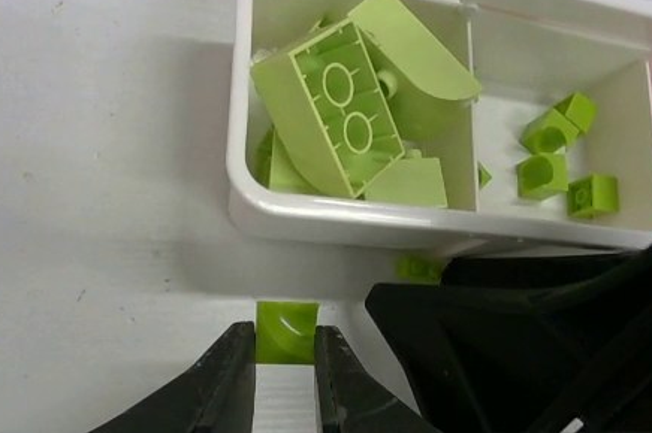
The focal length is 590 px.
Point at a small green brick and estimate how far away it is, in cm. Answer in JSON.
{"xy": [542, 175], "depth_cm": 24.7}
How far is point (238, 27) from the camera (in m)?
0.166
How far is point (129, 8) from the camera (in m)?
0.222
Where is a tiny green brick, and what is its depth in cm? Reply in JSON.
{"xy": [591, 194], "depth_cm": 25.2}
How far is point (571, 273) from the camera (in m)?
0.190
